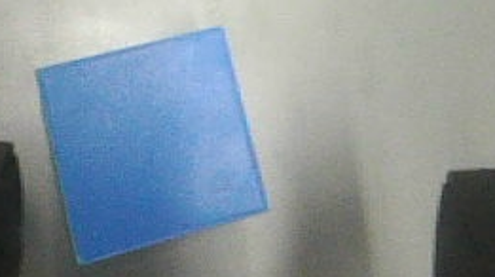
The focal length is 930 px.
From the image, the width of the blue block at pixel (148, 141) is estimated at 3 cm.
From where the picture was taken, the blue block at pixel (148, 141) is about 17 cm away.
